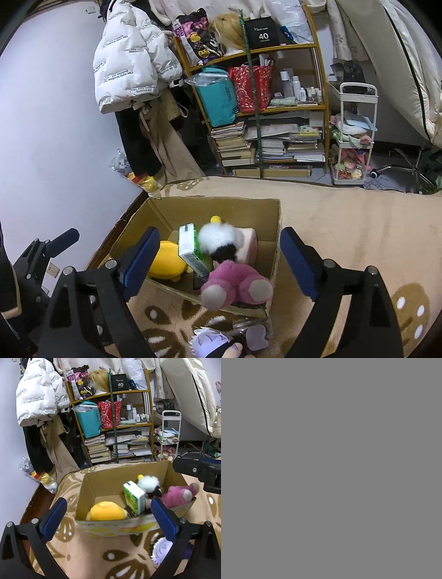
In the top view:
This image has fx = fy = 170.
farther item, point 164,131 vs the blanket at 345,220 - Point 164,131.
point 199,180 to the blanket at 345,220 straight line - 42.2 centimeters.
depth diff point 145,97 - point 199,180 - 19.9 centimeters.
point 257,88 distance from viewpoint - 72.8 centimeters.
Euclidean distance point 247,246 to point 257,88 - 75.6 centimeters.
depth of point 169,294 - 25.3 centimeters.
